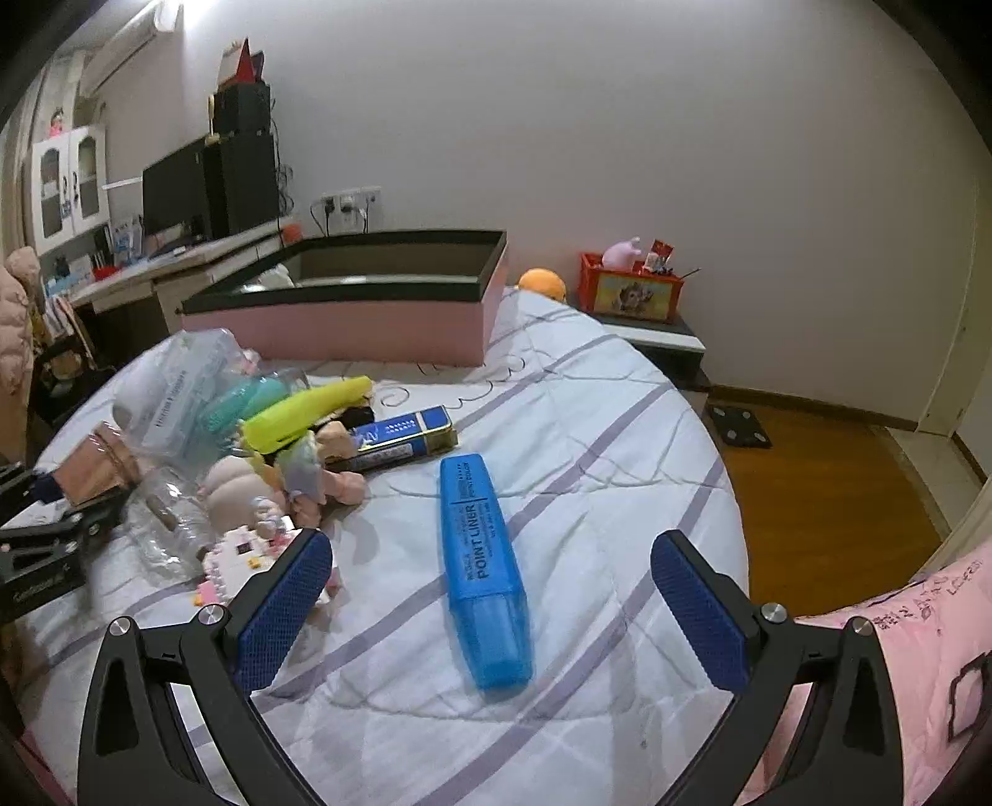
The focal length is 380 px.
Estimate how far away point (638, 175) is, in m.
1.034
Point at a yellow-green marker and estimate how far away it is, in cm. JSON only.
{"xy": [309, 409], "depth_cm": 15.7}
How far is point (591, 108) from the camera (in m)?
0.907
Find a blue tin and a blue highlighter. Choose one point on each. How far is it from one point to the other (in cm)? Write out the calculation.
Blue tin: pixel (402, 434), depth ~ 18.2 cm
Blue highlighter: pixel (477, 527), depth ~ 13.6 cm
Difference across the image ~ 5.0 cm
Depth difference = 18.2 - 13.6 = 4.6 cm
Straight-line distance = sqrt(difference across the image**2 + depth difference**2) = sqrt(5.0**2 + 4.6**2) = 6.8 cm
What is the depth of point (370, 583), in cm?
13.0
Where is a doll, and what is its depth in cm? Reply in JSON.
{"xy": [235, 489], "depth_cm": 12.5}
